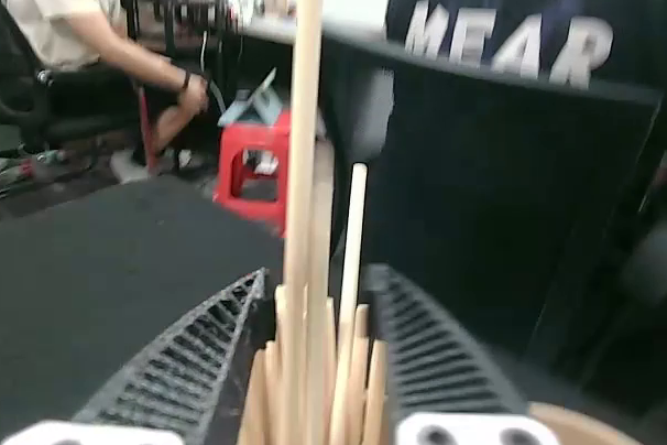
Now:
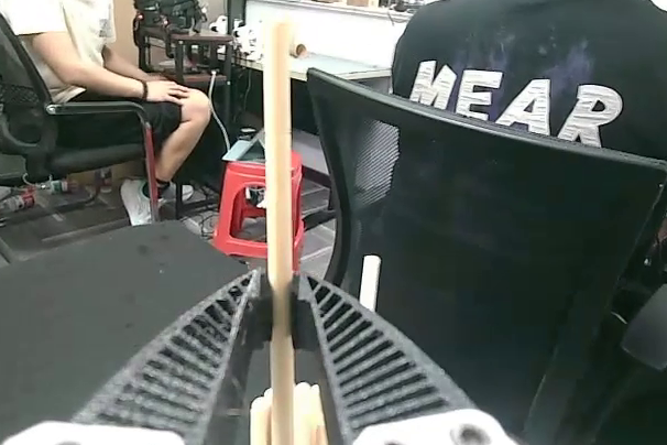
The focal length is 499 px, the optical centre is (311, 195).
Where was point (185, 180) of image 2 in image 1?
[181, 144]
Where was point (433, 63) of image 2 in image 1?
[425, 11]
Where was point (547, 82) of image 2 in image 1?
[539, 19]
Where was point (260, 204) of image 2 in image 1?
[260, 166]
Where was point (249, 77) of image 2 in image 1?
[241, 38]
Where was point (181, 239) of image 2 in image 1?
[179, 196]
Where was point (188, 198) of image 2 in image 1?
[186, 163]
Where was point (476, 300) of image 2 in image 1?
[471, 245]
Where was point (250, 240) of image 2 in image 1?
[251, 201]
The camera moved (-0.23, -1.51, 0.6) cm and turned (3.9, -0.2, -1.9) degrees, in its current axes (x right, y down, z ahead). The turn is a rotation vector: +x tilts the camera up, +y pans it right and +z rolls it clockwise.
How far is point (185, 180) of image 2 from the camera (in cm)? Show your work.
Match in image 1: (181, 144)
Lens distortion: small
With the camera's turn undone = (181, 144) rotated by (-3.9, 0.2, 1.9) degrees = (185, 174)
Disparity in y = 174 - 180 = -6 px, too small to triangulate
Estimated depth ≈ 192.1 cm
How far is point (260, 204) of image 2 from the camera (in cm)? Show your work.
Match in image 1: (260, 166)
Lens distortion: small
With the camera's turn undone = (260, 166) rotated by (-3.9, 0.2, 1.9) degrees = (262, 198)
Disparity in y = 198 - 204 = -6 px, too small to triangulate
Estimated depth ≈ 172.1 cm
